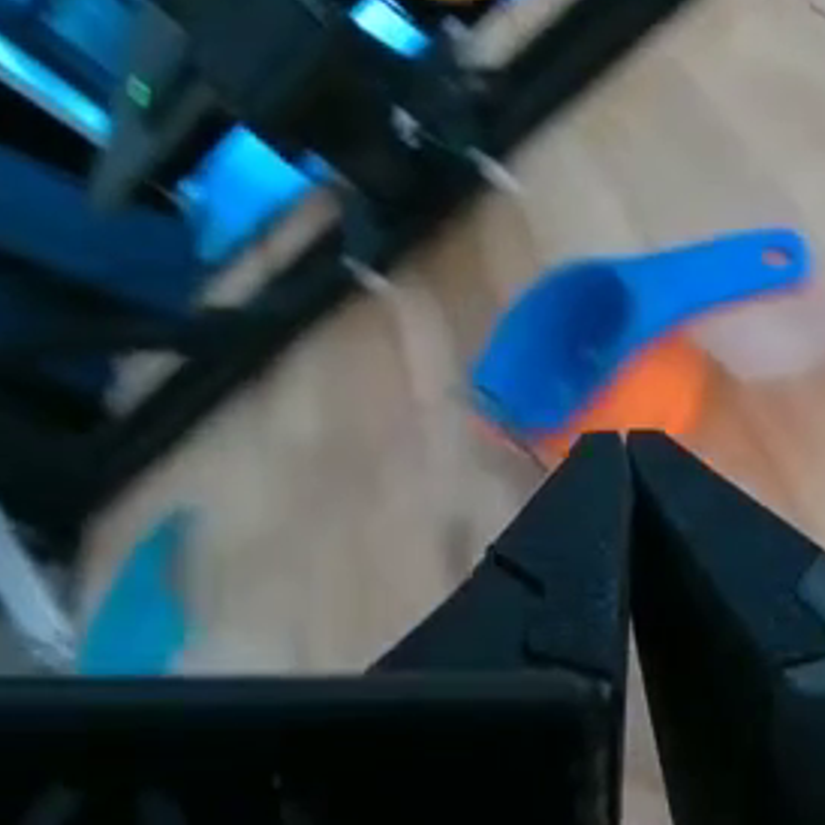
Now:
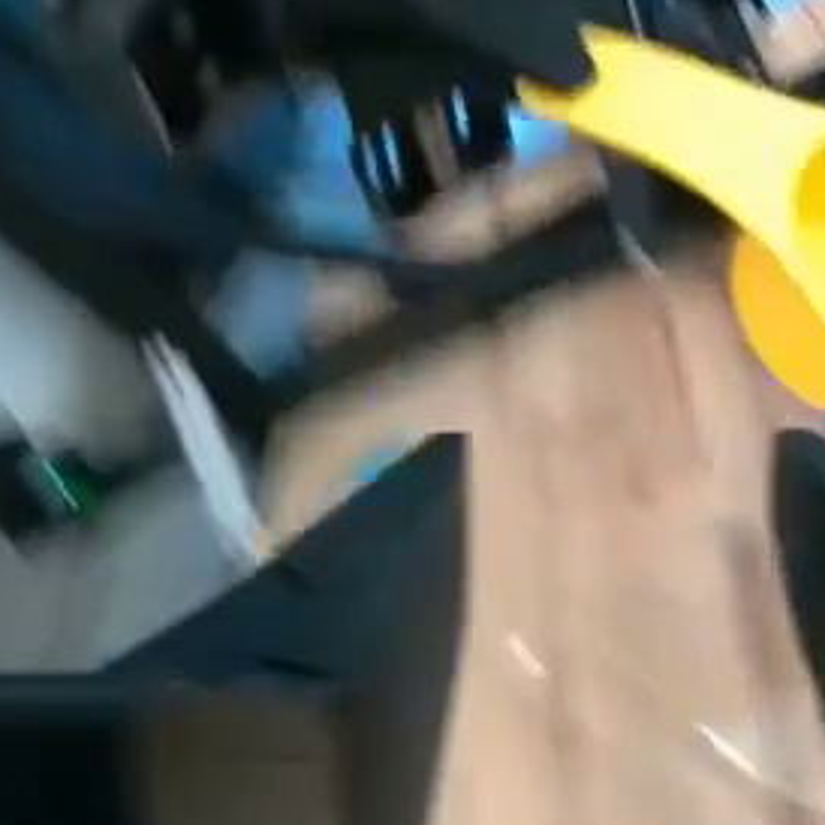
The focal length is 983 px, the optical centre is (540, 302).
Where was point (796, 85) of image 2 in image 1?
[490, 78]
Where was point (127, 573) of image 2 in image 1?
out of view
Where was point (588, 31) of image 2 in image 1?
moved
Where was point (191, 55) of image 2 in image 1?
moved
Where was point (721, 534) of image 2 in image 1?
[436, 516]
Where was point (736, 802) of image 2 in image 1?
hidden
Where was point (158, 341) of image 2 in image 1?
out of view
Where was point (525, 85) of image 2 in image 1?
moved
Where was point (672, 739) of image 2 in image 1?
hidden
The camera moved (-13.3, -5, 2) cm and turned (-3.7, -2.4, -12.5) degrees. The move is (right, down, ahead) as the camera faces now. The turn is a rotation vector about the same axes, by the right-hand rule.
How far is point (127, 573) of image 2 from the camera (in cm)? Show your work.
Match in image 1: out of view, so can't triangulate
Depth ~ 71.2 cm
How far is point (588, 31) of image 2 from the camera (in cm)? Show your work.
Match in image 1: it moved, so can't triangulate
Depth ~ 23.4 cm
